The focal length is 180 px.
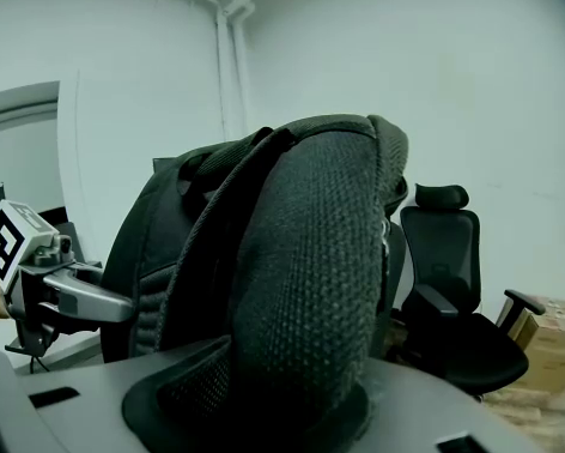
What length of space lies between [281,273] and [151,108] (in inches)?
54.36

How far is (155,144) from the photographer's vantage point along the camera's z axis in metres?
0.92

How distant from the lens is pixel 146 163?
34.88 inches

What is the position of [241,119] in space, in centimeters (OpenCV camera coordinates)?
(-33.4, -96.3, 148.2)

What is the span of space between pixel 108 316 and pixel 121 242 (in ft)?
0.27

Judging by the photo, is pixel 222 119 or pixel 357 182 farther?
pixel 222 119

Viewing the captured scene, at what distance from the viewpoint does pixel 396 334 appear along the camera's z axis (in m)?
1.21

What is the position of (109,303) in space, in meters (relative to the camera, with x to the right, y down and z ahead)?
(-0.152, 0.067, 0.107)

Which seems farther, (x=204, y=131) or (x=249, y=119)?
(x=249, y=119)

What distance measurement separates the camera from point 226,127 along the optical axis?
1.36 m

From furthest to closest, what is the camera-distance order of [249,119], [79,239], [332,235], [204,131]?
[249,119] → [204,131] → [79,239] → [332,235]

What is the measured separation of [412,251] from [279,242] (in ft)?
3.86

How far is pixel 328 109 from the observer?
125.9 centimetres

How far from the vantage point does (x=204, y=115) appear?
3.942ft

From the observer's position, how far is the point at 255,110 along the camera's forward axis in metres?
1.48

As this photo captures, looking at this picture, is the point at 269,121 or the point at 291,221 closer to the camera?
the point at 291,221

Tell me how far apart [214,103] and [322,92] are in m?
0.84

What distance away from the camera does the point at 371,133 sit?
109 millimetres

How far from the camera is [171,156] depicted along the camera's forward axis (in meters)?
1.02

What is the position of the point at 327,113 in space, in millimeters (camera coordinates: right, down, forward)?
(354, -838, 1268)

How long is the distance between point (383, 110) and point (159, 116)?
147.6 cm

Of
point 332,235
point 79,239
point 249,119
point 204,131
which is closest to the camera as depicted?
point 332,235

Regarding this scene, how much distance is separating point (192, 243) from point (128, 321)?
119 mm
